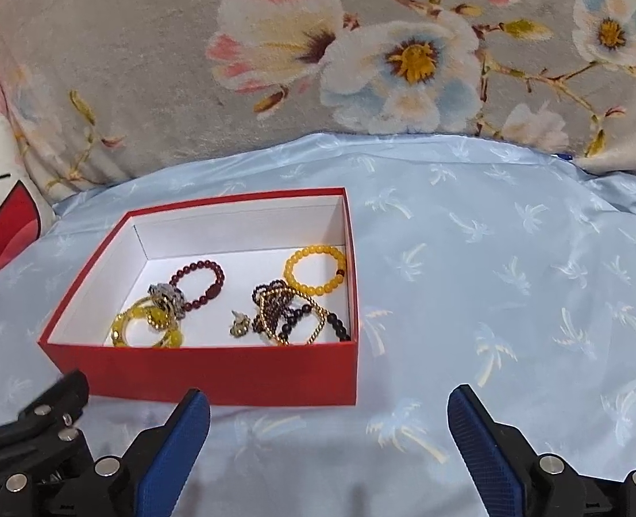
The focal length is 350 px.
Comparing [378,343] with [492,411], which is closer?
[492,411]

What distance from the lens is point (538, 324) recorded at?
254 millimetres

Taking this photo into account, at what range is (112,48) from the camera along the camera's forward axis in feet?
1.207

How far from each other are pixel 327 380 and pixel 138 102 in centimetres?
46.8

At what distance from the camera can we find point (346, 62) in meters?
0.415

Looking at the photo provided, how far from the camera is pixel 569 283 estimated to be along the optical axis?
0.954ft

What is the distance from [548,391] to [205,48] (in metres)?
0.517

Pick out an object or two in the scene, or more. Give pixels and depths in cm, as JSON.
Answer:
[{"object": "blue sheet", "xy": [528, 317], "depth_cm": 26.2}]

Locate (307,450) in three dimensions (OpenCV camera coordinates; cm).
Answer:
(-0.7, 11.5, 19.3)

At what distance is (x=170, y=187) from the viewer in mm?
474

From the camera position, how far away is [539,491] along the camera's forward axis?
0.056 m

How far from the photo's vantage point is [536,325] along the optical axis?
254mm

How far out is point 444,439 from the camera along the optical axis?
18.9 cm

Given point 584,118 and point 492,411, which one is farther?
point 584,118

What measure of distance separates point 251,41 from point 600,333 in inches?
19.65

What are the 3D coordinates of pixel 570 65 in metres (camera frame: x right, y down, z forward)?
(0.349, -0.289, 0.357)

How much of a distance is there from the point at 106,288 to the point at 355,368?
0.245 meters

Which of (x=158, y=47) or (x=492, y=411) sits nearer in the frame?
(x=492, y=411)
